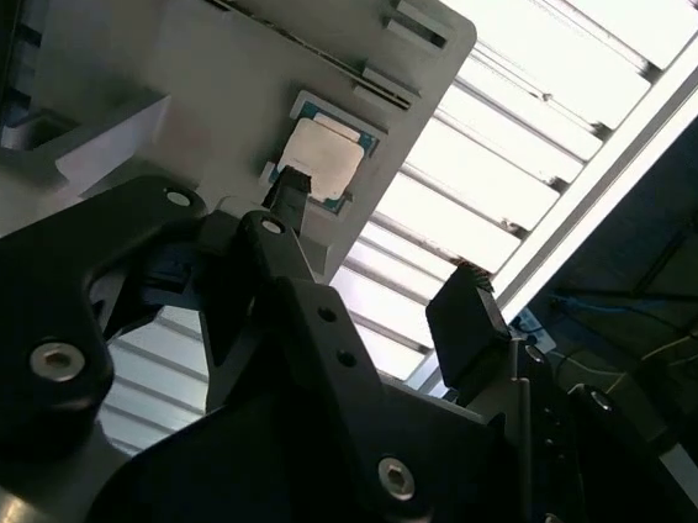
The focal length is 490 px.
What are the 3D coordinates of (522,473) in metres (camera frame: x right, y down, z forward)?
(0.028, 0.034, 0.077)

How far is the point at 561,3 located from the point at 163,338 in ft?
1.17

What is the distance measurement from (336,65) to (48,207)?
6.64 inches

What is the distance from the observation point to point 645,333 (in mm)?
1333

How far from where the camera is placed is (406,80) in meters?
0.28

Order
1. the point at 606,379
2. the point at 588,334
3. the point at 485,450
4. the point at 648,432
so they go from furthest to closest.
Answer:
the point at 648,432 > the point at 606,379 > the point at 588,334 > the point at 485,450

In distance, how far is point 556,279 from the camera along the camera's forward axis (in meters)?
1.28

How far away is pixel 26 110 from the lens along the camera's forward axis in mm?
297

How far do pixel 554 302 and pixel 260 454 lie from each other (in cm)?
135.0

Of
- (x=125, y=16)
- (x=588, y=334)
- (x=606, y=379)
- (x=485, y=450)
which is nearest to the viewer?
(x=485, y=450)

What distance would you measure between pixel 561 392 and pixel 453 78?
0.719 ft

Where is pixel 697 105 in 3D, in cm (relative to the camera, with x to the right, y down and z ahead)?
(20.7, -9.3, 28.7)

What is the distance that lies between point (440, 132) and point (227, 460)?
26.9 cm

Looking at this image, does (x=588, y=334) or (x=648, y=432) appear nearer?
(x=588, y=334)

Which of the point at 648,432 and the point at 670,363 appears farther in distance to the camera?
the point at 648,432

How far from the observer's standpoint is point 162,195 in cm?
10.5

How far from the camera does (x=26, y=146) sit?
0.913ft

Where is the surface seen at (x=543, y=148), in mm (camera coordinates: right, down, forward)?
(122, -71, 306)

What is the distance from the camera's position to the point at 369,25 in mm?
267

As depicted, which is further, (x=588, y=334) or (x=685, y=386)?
(x=685, y=386)

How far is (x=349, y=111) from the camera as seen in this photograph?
0.29 meters

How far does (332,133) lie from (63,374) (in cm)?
24.0

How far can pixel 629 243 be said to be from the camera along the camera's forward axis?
1223 millimetres
